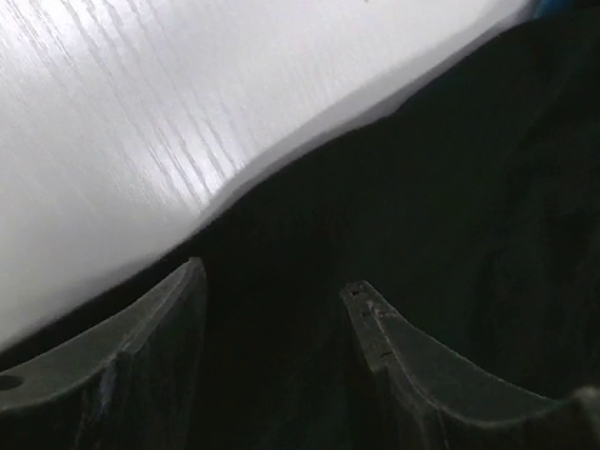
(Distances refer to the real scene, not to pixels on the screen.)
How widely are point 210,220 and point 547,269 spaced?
0.157 m

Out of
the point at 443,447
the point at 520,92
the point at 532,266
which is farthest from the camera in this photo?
the point at 532,266

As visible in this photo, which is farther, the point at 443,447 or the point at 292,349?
the point at 292,349

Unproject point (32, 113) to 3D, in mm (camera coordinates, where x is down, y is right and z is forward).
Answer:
(-25, -61, 127)

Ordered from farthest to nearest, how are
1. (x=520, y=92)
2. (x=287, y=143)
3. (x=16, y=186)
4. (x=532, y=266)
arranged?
(x=532, y=266) > (x=520, y=92) > (x=287, y=143) > (x=16, y=186)

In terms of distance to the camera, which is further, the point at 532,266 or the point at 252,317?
the point at 532,266

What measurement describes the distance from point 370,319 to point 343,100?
86 millimetres

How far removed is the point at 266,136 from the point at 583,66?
0.123 m

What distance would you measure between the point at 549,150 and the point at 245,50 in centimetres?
12.8

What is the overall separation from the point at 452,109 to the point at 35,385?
15.2 cm

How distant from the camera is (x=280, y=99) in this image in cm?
16.2

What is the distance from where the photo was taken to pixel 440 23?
0.620 feet

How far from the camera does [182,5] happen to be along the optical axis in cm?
14.0

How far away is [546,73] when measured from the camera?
0.639 ft

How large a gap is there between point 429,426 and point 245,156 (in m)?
0.110

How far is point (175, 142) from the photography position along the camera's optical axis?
14.7 cm

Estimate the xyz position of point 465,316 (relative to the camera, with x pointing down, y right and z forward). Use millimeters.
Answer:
(36, 65, 222)

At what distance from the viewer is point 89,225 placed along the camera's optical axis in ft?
0.458

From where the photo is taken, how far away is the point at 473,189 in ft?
0.658

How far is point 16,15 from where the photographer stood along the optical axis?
12.1cm

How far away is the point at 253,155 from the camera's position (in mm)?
161

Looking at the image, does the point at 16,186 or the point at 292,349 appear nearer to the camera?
the point at 16,186

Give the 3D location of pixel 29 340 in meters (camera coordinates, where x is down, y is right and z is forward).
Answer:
(0.029, -0.067, 0.138)
